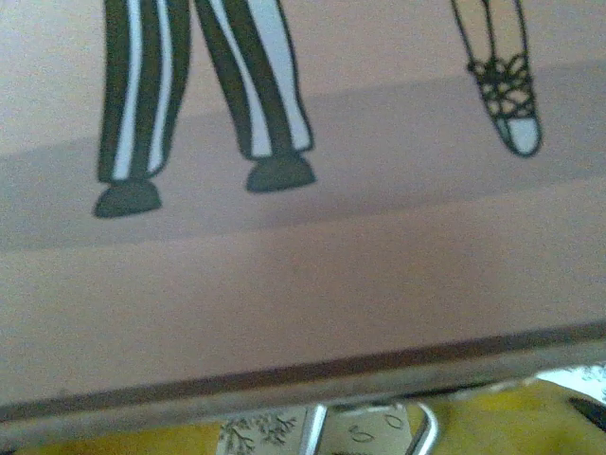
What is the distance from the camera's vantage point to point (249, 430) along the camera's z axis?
0.359 ft

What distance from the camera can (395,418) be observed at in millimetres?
109

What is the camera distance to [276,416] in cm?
11.0

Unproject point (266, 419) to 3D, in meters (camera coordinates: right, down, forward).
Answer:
(-0.012, 0.057, 0.110)

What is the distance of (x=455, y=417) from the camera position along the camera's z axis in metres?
0.063

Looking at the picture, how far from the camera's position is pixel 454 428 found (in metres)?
0.063

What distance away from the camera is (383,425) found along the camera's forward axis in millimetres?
108

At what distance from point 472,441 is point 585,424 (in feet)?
0.058

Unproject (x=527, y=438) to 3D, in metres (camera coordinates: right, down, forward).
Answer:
(0.035, 0.033, 0.058)

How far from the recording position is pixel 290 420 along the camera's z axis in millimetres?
109

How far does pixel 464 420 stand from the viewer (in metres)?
0.060

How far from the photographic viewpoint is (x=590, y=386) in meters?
0.108

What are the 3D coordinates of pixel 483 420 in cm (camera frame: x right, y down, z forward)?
(2.8, 3.1, 5.8)
